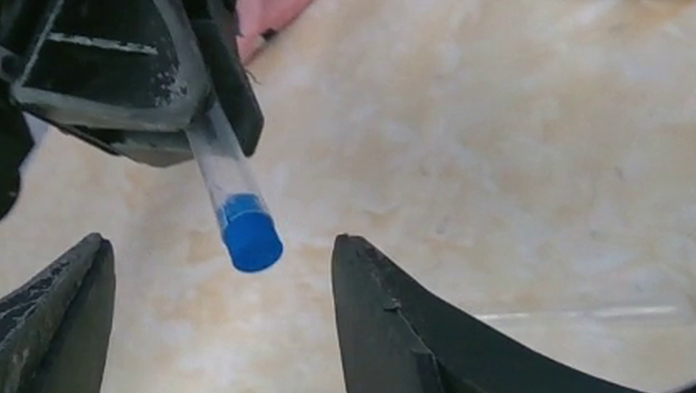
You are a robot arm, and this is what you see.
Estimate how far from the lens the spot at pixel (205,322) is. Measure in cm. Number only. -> 47.0
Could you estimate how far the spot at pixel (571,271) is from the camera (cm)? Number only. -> 34.5
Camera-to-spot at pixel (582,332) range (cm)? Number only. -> 33.1
